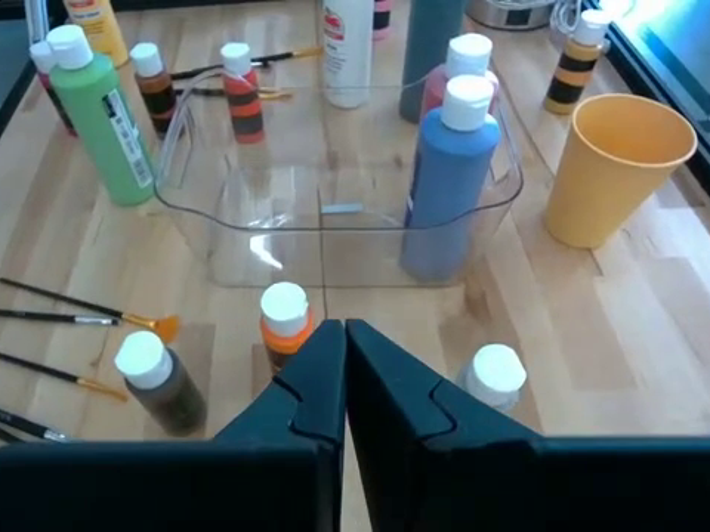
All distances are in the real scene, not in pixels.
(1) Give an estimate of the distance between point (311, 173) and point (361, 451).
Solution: Approximately 16.3 inches.
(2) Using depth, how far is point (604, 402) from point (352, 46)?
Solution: Approximately 15.2 inches.
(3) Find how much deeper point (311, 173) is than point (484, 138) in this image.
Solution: Approximately 7.4 inches.
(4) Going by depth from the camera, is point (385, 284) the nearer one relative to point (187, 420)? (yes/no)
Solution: No.
